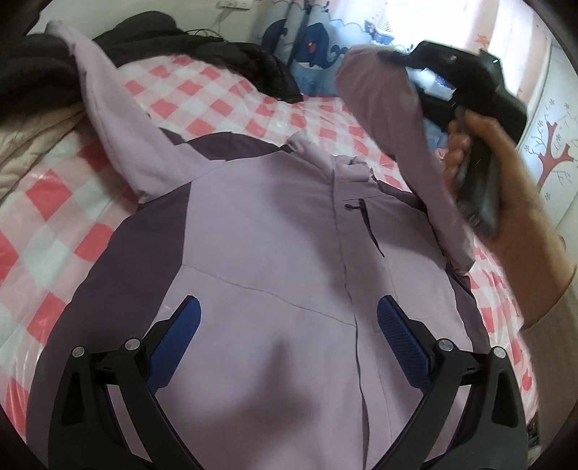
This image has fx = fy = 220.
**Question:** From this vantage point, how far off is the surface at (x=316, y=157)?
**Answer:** 16 in.

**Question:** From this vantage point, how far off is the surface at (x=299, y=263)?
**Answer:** 10 in.

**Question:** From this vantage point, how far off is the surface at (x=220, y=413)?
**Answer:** 4 in.

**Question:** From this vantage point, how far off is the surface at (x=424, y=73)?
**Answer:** 28 in.

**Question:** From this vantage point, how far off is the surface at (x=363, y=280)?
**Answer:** 10 in.

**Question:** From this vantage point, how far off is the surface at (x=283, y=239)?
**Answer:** 10 in.

